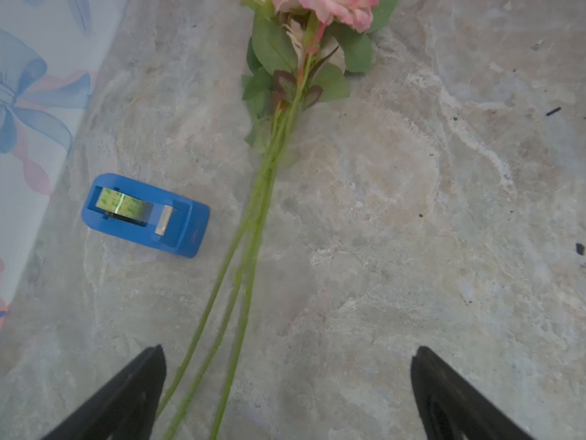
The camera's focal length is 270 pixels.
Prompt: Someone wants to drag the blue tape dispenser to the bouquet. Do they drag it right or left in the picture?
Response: Right

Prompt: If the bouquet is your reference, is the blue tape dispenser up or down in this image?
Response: Down

